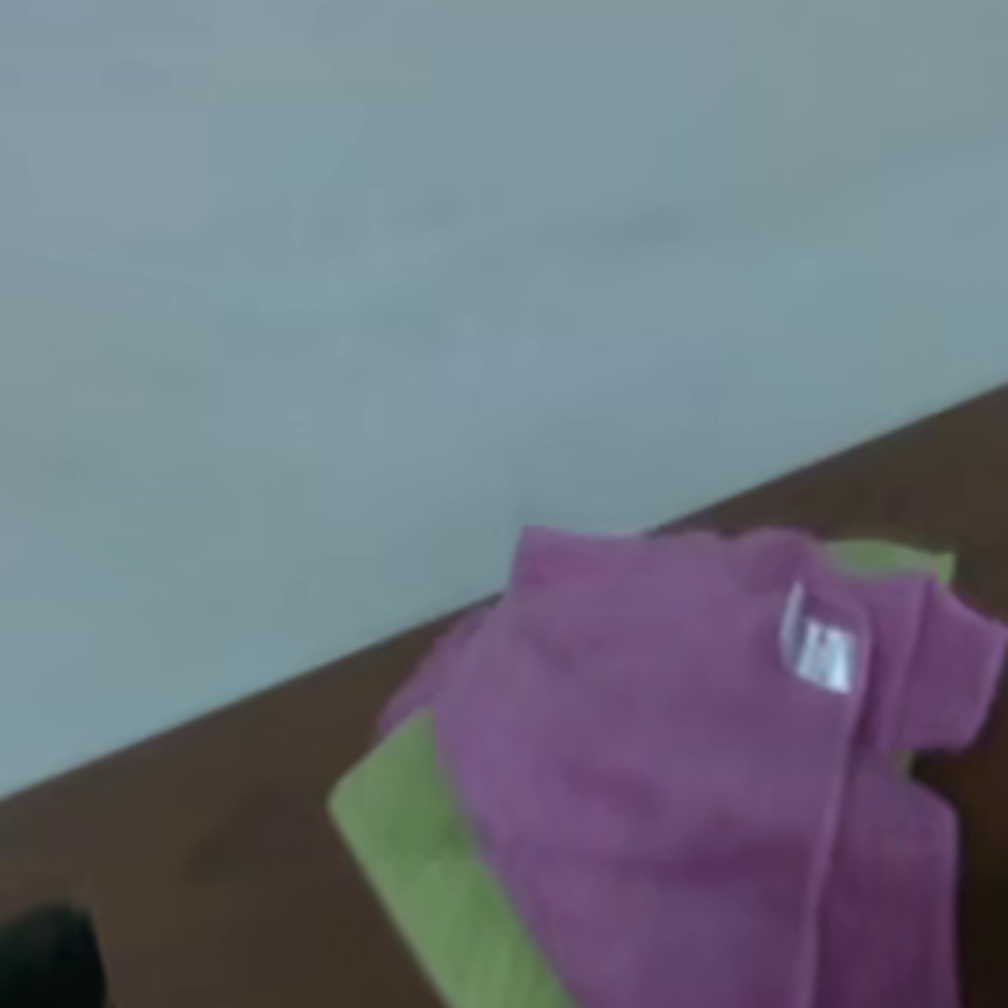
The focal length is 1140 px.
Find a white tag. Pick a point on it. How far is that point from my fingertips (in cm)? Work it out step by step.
Where the fingertips would meet: at (645, 1007), depth ≈ 9.5 cm
White tag: at (817, 642), depth ≈ 37.8 cm
Forward = object depth − fingertip depth = 37.8 − 9.5 = 28.3 cm
Right of the fingertips ≈ 5.6 cm
Down from the fingertips ≈ -1.8 cm
Straight-line distance = √(forward² + right² + down²) = √(28.3² + 5.6² + (-1.8)²) = 28.9 cm
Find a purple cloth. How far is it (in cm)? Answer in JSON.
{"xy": [715, 841], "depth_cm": 32.4}
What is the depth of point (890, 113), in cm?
48.4
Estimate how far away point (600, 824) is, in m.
0.329
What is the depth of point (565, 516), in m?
0.532
